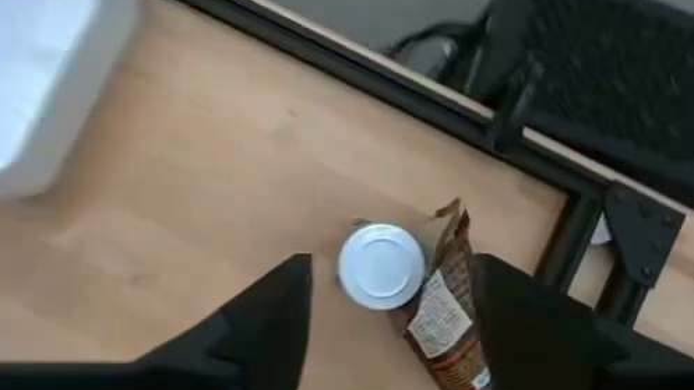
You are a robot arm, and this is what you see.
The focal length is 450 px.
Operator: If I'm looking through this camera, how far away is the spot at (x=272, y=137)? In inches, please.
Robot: 13.4 inches
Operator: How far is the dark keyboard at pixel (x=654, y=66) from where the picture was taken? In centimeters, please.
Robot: 63.7 centimeters
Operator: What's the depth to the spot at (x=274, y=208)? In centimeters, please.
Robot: 33.8 centimeters
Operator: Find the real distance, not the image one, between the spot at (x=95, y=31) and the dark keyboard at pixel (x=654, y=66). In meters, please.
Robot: 0.700 meters
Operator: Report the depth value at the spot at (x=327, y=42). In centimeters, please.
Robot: 32.9 centimeters
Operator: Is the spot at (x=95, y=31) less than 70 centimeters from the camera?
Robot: yes
